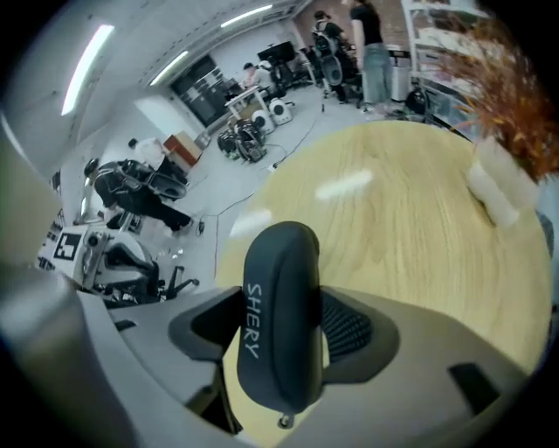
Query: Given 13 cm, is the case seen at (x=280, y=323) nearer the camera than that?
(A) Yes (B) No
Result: (A)
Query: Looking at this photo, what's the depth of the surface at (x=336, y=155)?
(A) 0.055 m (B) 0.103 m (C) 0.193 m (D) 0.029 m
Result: (C)
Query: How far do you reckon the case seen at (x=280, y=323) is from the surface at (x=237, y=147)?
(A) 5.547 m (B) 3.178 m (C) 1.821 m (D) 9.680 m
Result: (C)
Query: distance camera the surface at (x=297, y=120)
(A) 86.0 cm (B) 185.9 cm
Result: (B)
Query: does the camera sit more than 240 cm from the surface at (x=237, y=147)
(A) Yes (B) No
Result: (B)
